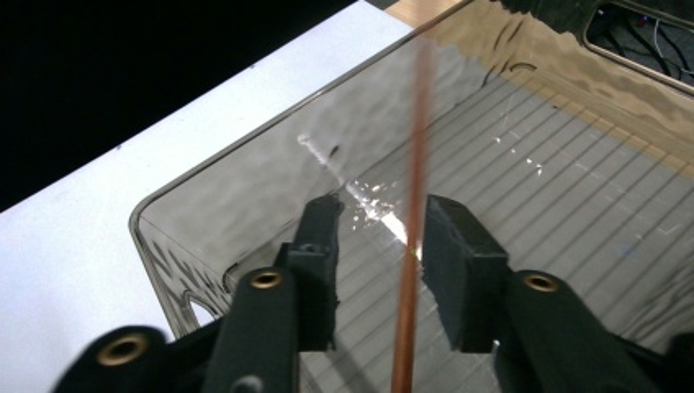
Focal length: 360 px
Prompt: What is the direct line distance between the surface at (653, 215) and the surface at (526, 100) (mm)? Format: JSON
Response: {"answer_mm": 99}

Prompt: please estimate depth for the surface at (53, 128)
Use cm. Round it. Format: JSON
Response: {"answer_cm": 32}

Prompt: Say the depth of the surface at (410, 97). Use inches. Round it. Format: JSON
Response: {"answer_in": 8}

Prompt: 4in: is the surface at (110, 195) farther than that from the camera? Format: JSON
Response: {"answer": true}

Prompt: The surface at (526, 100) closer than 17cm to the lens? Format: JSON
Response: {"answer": false}

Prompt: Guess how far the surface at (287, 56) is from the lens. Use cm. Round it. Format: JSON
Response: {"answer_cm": 30}

